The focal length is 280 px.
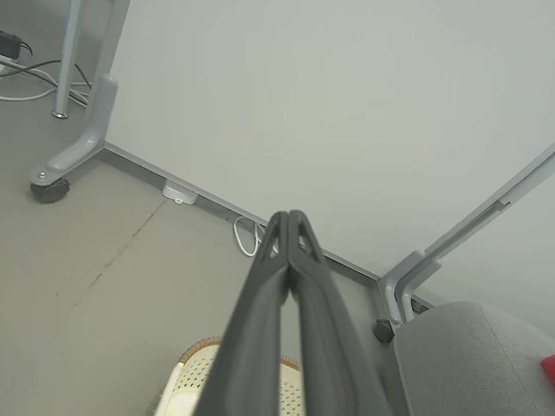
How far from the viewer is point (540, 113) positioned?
58.0 cm

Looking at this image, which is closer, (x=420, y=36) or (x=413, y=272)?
(x=420, y=36)

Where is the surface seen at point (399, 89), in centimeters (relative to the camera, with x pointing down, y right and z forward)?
(-26.0, 26.8, 58.6)

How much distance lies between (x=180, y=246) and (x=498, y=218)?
34.45 inches

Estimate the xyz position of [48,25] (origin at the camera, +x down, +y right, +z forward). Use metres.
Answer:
(-0.748, -0.942, 1.134)

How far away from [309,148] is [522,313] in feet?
3.388

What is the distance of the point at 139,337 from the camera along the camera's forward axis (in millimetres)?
528

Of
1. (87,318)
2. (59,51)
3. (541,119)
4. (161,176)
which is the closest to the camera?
(87,318)

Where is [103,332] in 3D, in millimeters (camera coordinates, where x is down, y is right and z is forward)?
(217, -301, 505)

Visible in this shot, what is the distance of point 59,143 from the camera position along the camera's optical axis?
2.454 ft

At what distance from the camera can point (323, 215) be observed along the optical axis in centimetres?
79.7

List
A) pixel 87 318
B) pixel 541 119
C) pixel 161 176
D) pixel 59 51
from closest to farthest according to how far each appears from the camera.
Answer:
pixel 87 318 → pixel 541 119 → pixel 161 176 → pixel 59 51

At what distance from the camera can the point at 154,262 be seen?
0.646 m

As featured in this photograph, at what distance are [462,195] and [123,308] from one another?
0.841 metres

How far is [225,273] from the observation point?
723mm

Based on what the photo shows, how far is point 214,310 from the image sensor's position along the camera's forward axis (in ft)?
2.091

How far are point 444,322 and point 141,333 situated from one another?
0.616 m

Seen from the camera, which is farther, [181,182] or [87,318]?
[181,182]

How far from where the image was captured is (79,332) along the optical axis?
1.600 feet

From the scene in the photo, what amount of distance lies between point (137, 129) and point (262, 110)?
314 millimetres

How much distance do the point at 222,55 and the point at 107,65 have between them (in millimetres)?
259

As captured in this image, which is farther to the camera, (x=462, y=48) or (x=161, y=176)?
(x=161, y=176)

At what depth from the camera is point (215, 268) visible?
721mm
